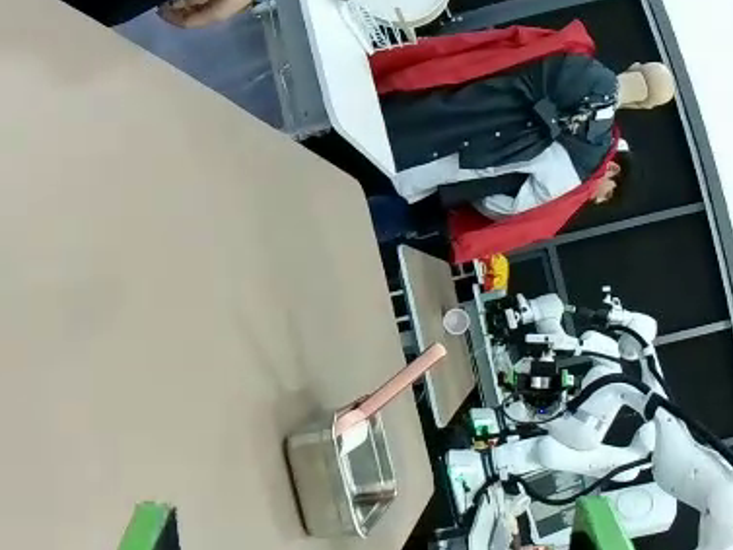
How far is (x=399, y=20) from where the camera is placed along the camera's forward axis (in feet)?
5.688

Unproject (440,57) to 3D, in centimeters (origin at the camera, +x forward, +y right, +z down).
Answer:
(202.4, 21.7, -64.7)

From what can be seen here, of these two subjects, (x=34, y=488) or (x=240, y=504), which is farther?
(x=240, y=504)

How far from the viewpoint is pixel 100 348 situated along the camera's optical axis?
421 mm

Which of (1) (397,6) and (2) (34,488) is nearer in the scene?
(2) (34,488)

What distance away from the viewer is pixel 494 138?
2.015 meters

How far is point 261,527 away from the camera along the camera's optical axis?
1.853ft

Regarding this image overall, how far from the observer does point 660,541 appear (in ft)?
14.679

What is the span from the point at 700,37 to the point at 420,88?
10.141 feet

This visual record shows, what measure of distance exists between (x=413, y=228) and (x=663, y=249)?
3.014m

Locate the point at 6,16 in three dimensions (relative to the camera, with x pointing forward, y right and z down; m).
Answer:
(0.395, -0.231, -0.170)

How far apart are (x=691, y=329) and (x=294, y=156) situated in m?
4.388

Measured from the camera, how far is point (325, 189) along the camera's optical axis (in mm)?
1024

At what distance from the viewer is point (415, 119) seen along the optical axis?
2026 mm

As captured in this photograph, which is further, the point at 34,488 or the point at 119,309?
the point at 119,309

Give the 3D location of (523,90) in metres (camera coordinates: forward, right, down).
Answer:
(1.960, 0.451, -0.535)

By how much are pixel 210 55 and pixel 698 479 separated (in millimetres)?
2378

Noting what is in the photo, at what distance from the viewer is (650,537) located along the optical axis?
4.458 m

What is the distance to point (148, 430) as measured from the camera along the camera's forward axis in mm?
446

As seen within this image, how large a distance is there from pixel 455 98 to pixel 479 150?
0.168 meters

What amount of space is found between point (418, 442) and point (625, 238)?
12.694ft

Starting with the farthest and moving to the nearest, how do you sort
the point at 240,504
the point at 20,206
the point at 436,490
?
1. the point at 436,490
2. the point at 240,504
3. the point at 20,206

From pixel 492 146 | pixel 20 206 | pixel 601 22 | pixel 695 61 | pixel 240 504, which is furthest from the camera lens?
pixel 601 22
